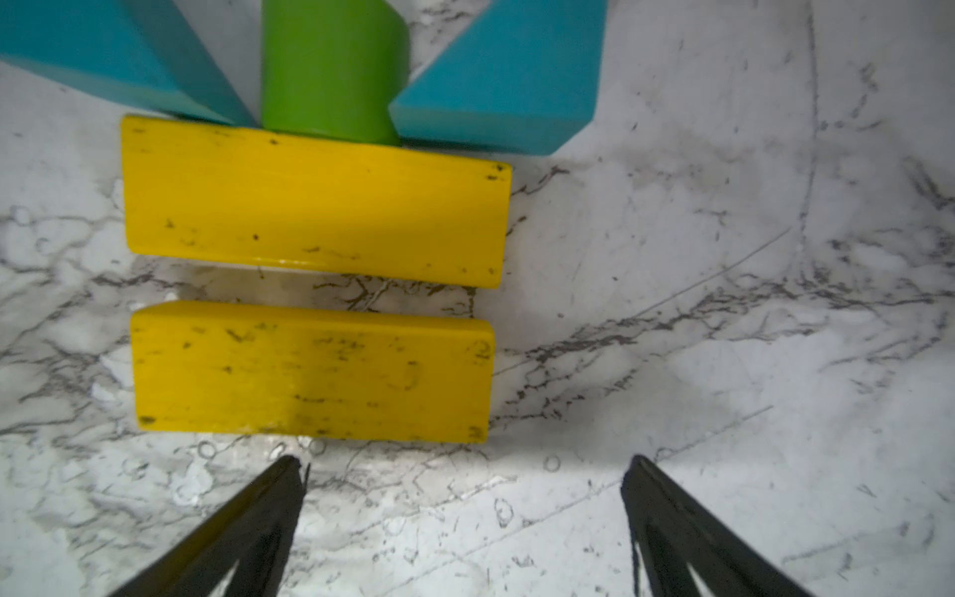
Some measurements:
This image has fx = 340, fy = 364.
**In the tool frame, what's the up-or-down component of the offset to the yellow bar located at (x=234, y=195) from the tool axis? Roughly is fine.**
72 mm up.

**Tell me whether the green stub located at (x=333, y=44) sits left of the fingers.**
Yes.

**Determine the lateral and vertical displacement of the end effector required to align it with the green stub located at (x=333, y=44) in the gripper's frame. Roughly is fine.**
30 mm left; 100 mm up.

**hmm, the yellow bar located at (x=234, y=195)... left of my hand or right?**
Left.

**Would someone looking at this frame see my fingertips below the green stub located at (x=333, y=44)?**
Yes.

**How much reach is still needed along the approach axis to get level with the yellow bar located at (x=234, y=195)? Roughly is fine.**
About 15 mm.

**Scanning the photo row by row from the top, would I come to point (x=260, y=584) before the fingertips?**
No.

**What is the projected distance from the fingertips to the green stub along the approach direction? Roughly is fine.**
About 25 mm.

